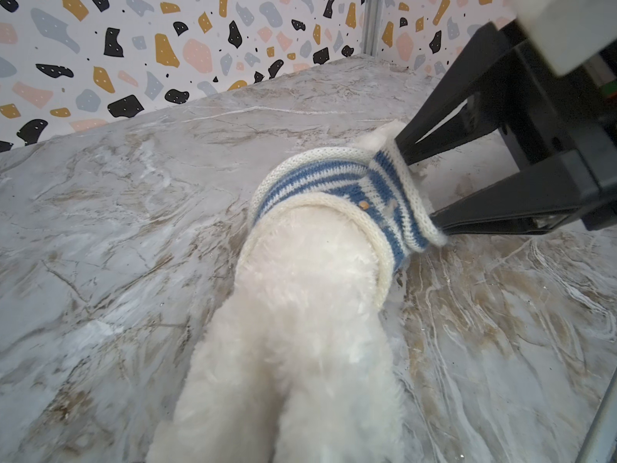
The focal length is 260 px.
What's the camera depth reading for pixel (71,149)? In cm, please. Answer: approx. 43.7 cm
Which one is closer up, the striped sweater @ (331,180) or pixel (427,316)? Answer: the striped sweater @ (331,180)
Has pixel (389,44) got more than 40 cm of space between it and the camera? (yes/no) Answer: yes
Tell me the distance from the viewpoint to pixel (27,403). In cm, please. Answer: approx. 19.4 cm
What's the z-distance of pixel (464,399) from the camera? In cm, please. Answer: approx. 18.5 cm
